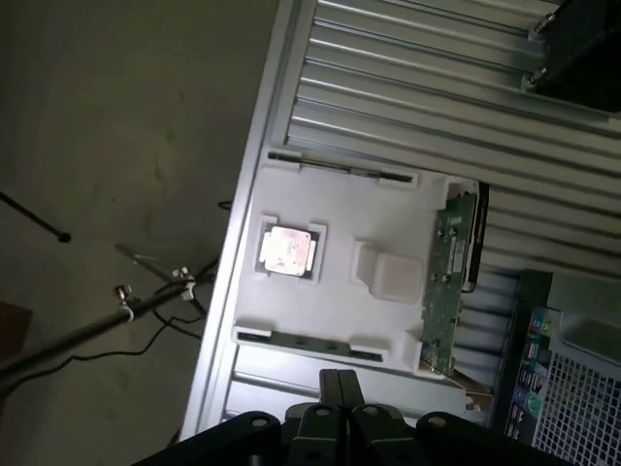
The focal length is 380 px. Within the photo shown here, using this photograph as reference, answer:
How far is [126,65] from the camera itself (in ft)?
4.13

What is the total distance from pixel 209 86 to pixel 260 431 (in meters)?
1.31

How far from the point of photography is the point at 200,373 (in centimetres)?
37.8

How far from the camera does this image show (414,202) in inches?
14.67

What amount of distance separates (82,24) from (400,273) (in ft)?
4.95

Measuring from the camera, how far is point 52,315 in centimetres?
124.5

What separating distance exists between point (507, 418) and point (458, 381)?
135 millimetres

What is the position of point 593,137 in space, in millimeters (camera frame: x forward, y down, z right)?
(385, -102, 289)

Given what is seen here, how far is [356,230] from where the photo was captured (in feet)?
1.22

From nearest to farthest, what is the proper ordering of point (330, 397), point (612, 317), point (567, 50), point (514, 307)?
point (330, 397) → point (612, 317) → point (567, 50) → point (514, 307)

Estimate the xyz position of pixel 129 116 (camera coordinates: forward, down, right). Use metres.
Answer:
(1.255, -0.402, -0.597)

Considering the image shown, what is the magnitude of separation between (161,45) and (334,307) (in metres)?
1.24

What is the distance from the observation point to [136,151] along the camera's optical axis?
1.25 metres

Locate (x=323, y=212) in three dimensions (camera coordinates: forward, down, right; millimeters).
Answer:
(372, -25, 13)

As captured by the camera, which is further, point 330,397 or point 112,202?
point 112,202

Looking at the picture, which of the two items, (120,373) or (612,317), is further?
(120,373)

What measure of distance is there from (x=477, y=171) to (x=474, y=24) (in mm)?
149

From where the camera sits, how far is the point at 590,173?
0.39 meters

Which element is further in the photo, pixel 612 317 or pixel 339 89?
pixel 339 89

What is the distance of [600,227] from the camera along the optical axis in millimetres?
385

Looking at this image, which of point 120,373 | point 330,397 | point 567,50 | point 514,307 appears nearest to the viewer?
point 330,397

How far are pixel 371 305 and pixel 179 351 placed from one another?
102.4 centimetres

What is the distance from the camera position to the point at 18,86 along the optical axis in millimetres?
1263
